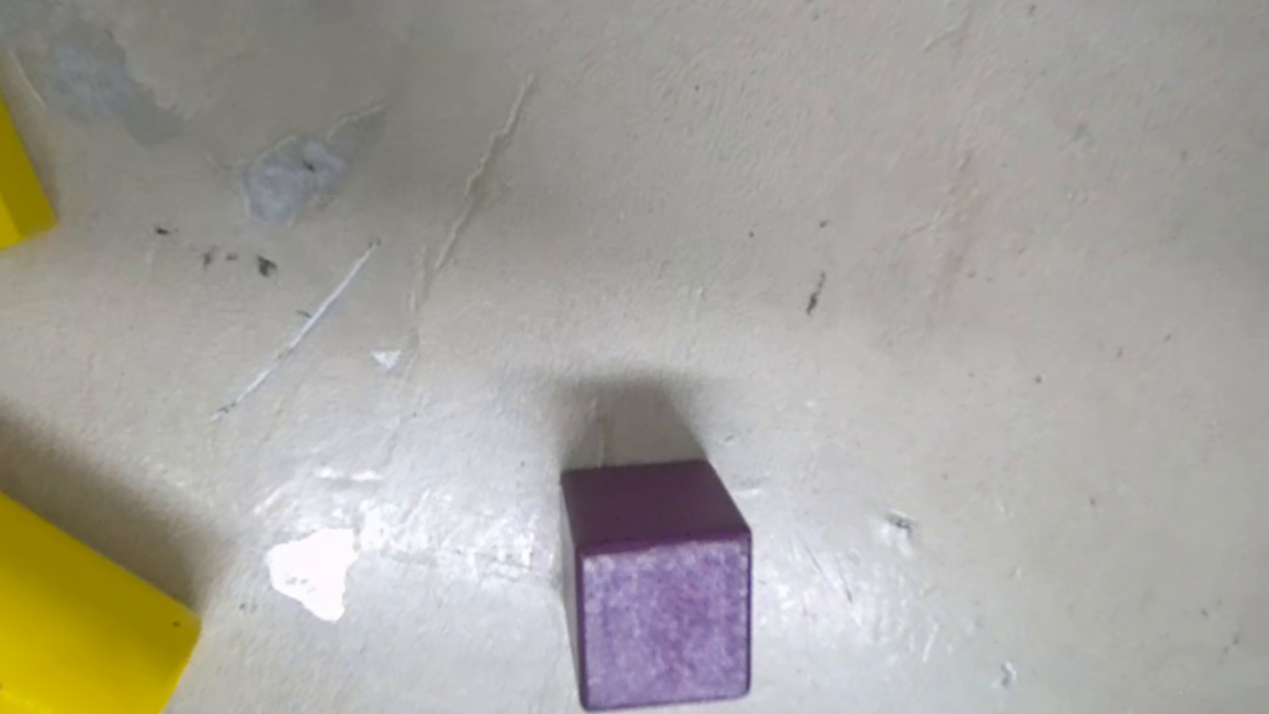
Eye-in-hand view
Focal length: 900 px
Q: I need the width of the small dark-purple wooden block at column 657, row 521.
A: ~0.029 m
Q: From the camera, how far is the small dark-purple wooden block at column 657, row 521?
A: ~0.152 m
